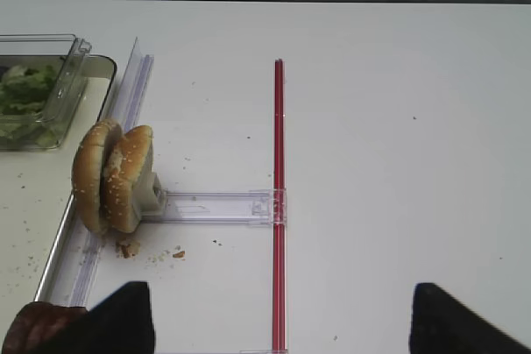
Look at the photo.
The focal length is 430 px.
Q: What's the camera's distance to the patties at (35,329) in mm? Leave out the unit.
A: 267
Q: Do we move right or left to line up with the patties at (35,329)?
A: left
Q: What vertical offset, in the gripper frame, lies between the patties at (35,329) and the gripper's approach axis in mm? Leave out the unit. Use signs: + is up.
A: -99
